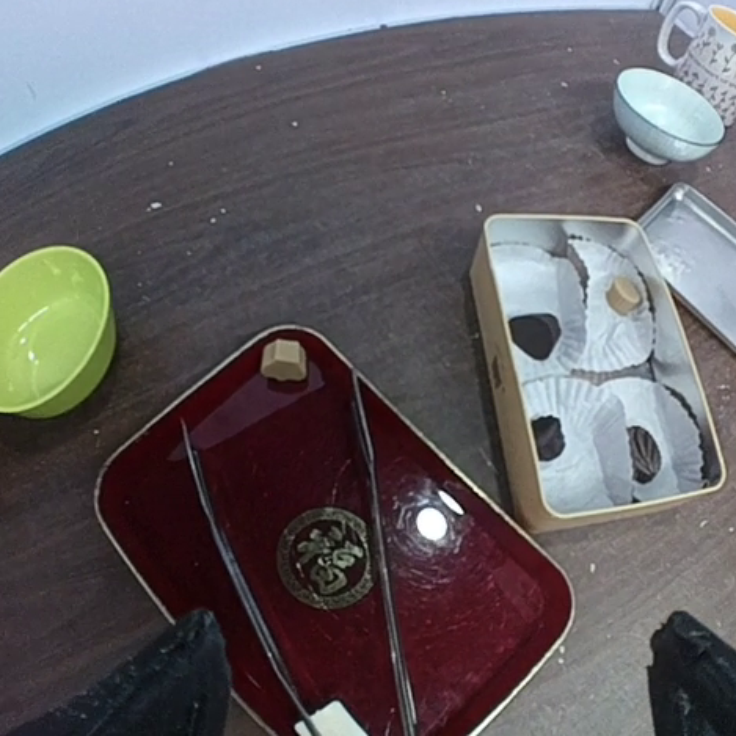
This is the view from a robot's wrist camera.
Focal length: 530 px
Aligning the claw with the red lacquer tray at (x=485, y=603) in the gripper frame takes 25 mm right and 137 mm down.
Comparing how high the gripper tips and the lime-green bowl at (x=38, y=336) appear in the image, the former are lower.
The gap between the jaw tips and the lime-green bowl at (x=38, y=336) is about 342 mm.
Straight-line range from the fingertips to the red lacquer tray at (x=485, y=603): 190 mm.
